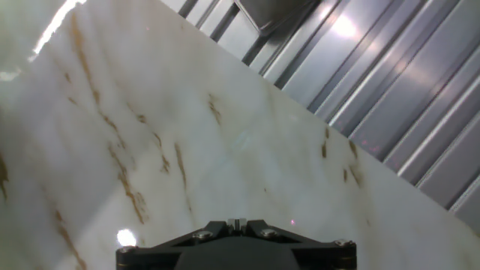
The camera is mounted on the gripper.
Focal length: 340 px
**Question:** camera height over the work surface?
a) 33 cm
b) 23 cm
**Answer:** a

